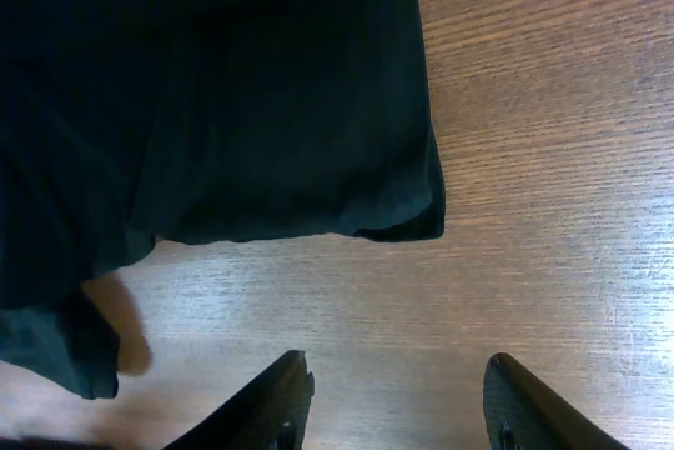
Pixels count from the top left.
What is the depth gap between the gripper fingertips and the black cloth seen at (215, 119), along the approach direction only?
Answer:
5 in
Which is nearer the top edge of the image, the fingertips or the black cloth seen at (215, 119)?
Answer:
the black cloth seen at (215, 119)
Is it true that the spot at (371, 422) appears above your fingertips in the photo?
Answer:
no
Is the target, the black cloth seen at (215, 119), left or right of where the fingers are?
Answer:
left
